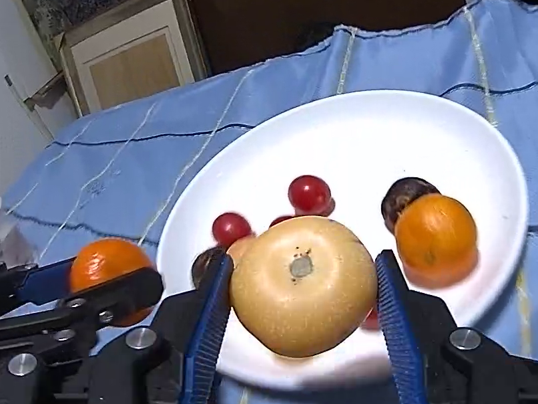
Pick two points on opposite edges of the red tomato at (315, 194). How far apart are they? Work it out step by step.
Physical size ≈ 3.1 cm
Endpoints: (288, 194), (331, 194)
Apparent size = 331 − 288 = 43 px
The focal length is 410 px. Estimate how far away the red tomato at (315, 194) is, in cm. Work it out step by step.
Distance = focal length × physical size / apparent size = 410 × 3.1 / 43 = 29.6 cm
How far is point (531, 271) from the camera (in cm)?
21.4
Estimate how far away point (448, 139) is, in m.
0.302
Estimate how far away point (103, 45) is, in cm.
135.1
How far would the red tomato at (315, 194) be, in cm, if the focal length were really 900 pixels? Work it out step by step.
Distance = focal length × physical size / apparent size = 900 × 3.1 / 43 = 64.9 cm
